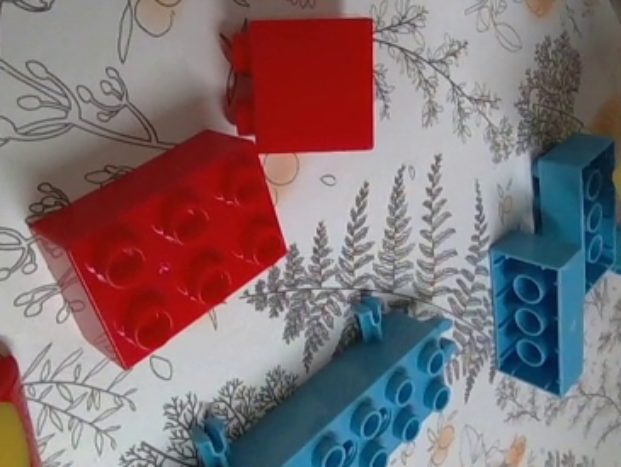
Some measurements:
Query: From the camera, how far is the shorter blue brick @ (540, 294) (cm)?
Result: Approx. 26.3 centimetres
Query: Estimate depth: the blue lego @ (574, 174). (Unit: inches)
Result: Approx. 10.6 inches
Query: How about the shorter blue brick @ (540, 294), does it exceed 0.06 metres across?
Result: No
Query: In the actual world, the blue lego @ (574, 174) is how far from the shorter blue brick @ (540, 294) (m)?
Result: Approx. 0.050 metres
